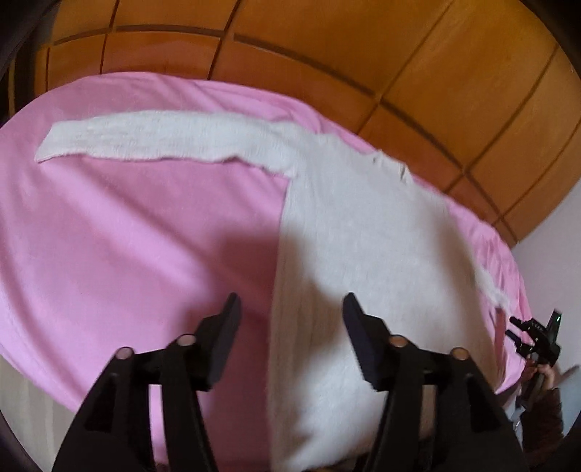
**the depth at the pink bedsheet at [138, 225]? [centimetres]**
Around 16.5 cm.

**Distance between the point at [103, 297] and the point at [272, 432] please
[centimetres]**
Around 16.3 cm.

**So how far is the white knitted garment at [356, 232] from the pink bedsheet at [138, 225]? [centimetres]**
Around 23.7 cm.

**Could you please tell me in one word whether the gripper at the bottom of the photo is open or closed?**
Open

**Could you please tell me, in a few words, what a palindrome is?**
A word reading the same backwards

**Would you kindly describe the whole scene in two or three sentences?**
A pale long-sleeved garment lies on a pink cloth-covered surface, with orange-brown wooden panels behind it. Two dark gripper jaws reach in from the bottom edge, and another dark mechanical device can be seen at the far right.

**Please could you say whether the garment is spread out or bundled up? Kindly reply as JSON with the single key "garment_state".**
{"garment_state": "spread out"}

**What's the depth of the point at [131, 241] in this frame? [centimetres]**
Around 15.7 cm.

